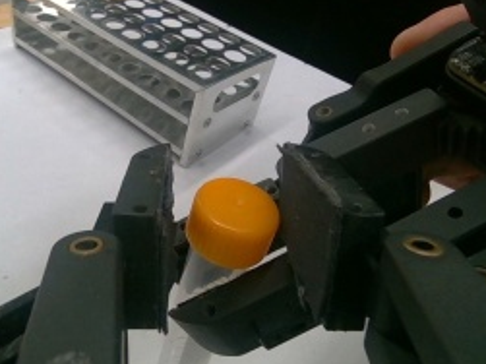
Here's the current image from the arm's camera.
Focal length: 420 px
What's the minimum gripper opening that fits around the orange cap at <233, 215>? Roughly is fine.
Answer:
19 millimetres.
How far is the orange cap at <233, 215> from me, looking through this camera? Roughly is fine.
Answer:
92 millimetres.
